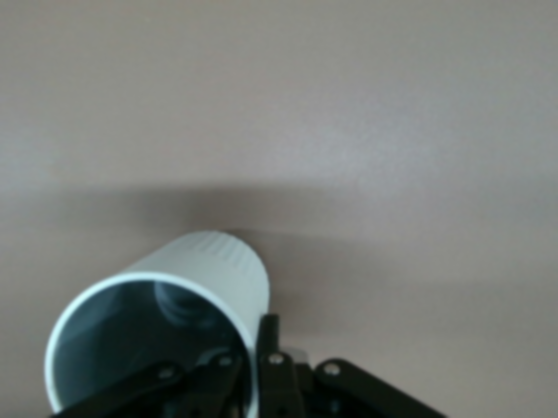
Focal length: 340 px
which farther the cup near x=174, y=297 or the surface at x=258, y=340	The cup near x=174, y=297.
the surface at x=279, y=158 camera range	214 millimeters.
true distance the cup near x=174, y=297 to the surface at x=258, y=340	93 millimeters.
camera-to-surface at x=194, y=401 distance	89 millimeters.
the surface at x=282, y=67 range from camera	209 millimeters.
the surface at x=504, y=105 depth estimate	208 millimeters.
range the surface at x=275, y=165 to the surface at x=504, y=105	147 millimeters.
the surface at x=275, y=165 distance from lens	215 millimeters.
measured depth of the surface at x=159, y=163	216 millimeters.
